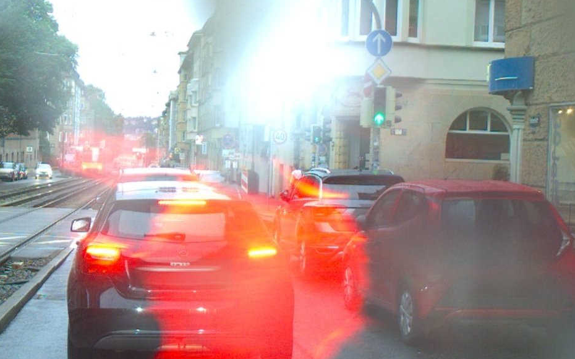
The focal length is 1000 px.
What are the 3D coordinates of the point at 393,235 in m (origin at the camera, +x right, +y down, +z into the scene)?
(1.04, 0.53, 10.08)

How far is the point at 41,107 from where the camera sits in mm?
75771

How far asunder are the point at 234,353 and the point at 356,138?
29.0 metres

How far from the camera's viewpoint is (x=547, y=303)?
29.8 feet

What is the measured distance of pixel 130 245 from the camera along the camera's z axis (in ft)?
24.1

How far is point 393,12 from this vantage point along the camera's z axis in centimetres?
3966

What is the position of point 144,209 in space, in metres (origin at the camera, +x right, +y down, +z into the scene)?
(-1.07, 0.21, 7.43)

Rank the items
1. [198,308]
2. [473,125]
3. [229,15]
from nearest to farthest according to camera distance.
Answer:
[198,308], [473,125], [229,15]

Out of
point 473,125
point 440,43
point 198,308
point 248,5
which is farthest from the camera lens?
point 248,5

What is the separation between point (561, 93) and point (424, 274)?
366 inches

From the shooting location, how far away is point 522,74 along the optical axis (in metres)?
18.6

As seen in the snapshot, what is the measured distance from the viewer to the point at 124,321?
23.9ft

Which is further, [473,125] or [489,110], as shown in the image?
[473,125]

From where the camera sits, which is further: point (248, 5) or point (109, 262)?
point (248, 5)

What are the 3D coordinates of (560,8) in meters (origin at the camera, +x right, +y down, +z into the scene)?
(4.59, -2.77, 17.50)

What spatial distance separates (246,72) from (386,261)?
49.7 metres

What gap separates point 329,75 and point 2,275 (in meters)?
22.1

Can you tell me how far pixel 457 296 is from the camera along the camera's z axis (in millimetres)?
9064

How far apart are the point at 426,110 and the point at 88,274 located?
93.8 ft

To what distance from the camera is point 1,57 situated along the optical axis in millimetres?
54204

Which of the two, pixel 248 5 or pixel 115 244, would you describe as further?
pixel 248 5

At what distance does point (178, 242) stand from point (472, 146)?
34.1 meters

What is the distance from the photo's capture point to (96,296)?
7.28m
